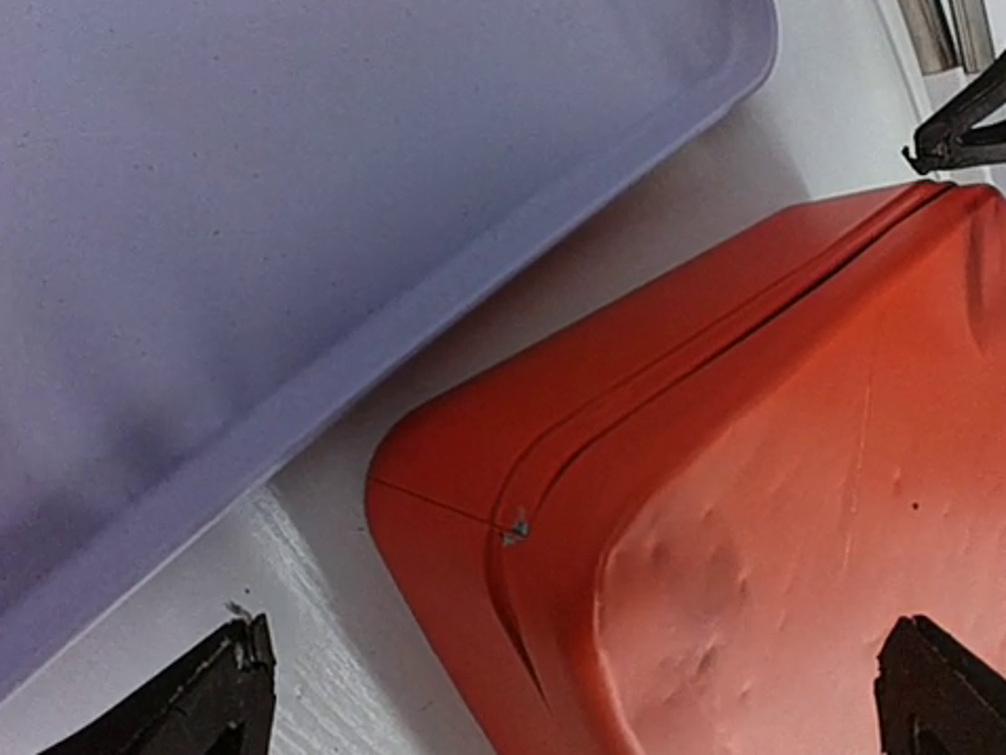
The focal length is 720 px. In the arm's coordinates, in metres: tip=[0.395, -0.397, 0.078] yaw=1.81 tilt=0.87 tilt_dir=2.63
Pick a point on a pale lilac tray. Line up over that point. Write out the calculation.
Pale lilac tray: at (275, 74)
Going straight down, the gripper lands at: (567, 672)
Error right in the picture ≈ -0.033 m
Error up in the picture ≈ 0.105 m
Picture right, in the arm's axes = (cos(yaw), sin(yaw)) = (cos(1.81), sin(1.81)) = (-0.237, 0.972)
Picture up, in the arm's axes = (-sin(yaw), cos(yaw)) = (-0.972, -0.237)
Move = error right × picture right + error up × picture up = -0.033 × (-0.237, 0.972) + 0.105 × (-0.972, -0.237) = (-0.094, -0.057) m
Target = tip + move = (0.395, -0.397) + (-0.094, -0.057) = (0.301, -0.454) m
Length of the move = √((-0.094)² + (-0.057)²) = 0.110 m
Lined up before the move (within 0.02 m)? 0.110 ≥ 0.02, so no
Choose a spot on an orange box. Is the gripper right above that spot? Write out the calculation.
Orange box: at (661, 536)
Going straight down, the gripper lands at: (567, 672)
Error right in the picture ≈ 0.012 m
Error up in the picture ≈ 0.020 m
Picture right, in the arm's axes = (cos(yaw), sin(yaw)) = (cos(1.81), sin(1.81)) = (-0.237, 0.972)
Picture up, in the arm's axes = (-sin(yaw), cos(yaw)) = (-0.972, -0.237)
Move = error right × picture right + error up × picture up = 0.012 × (-0.237, 0.972) + 0.020 × (-0.972, -0.237) = (-0.022, 0.007) m
Target = tip + move = (0.395, -0.397) + (-0.022, 0.007) = (0.373, -0.390) m
Length of the move = √((-0.022)² + 0.007²) = 0.023 m
Lined up (within 0.02 m)? 0.023 ≥ 0.02, so no
